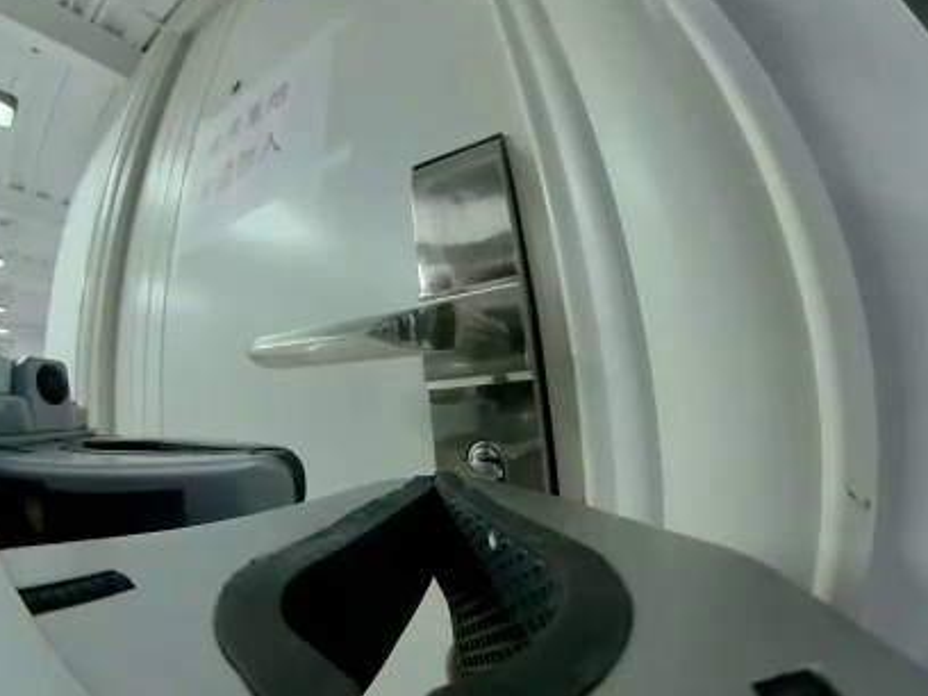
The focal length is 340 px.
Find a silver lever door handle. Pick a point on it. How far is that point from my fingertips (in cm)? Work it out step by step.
Where the fingertips would meet: pixel (402, 470), depth ~ 10.7 cm
Silver lever door handle: pixel (471, 333), depth ~ 19.2 cm
Ahead = object depth - fingertip depth = 19.2 - 10.7 = 8.5 cm
Right of the fingertips ~ 3.4 cm
Down from the fingertips ~ -4.0 cm
Total distance = sqrt(ahead**2 + right**2 + down**2) = sqrt(8.5**2 + 3.4**2 + (-4.0)**2) = 10.0 cm
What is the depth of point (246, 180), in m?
0.362
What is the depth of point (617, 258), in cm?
13.8
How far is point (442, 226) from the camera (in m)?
0.219
